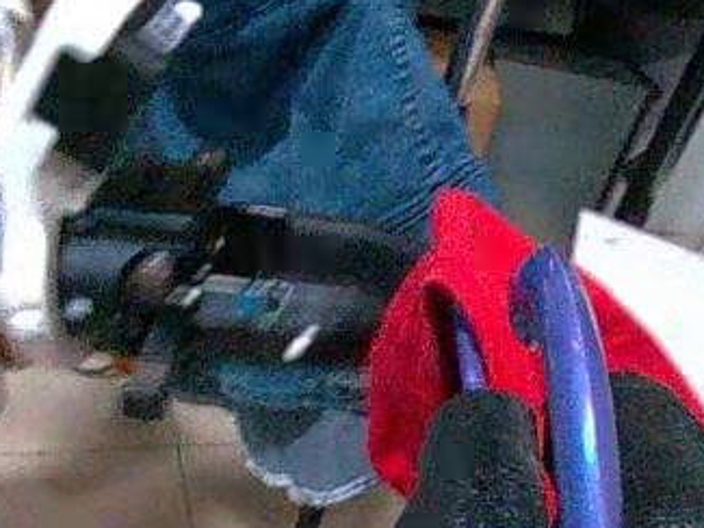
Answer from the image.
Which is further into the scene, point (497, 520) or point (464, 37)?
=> point (464, 37)
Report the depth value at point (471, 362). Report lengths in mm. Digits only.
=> 131
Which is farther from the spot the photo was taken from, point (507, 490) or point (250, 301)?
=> point (250, 301)
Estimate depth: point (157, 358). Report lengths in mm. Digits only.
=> 240
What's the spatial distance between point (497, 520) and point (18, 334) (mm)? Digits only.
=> 214
